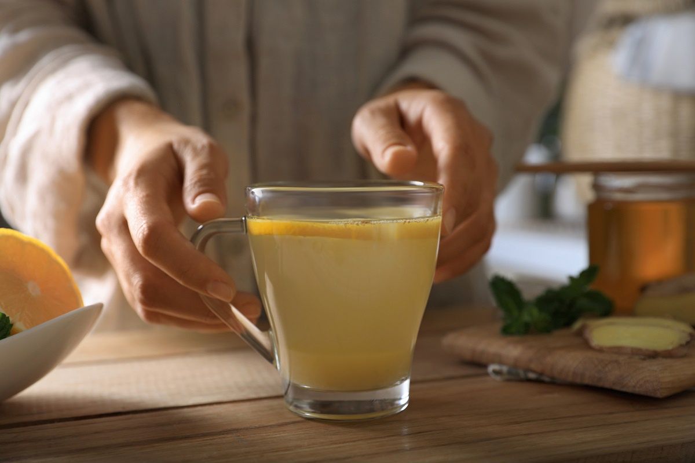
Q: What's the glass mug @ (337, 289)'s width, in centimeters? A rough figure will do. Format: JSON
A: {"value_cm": 10}
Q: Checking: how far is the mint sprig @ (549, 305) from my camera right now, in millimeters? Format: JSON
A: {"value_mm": 624}
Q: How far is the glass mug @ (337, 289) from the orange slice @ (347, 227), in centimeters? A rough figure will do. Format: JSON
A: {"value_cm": 3}
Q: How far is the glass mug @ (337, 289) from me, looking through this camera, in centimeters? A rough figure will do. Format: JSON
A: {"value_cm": 50}
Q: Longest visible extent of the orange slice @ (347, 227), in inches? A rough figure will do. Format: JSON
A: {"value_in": 3}
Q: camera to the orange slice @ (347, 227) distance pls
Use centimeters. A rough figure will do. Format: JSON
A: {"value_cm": 49}
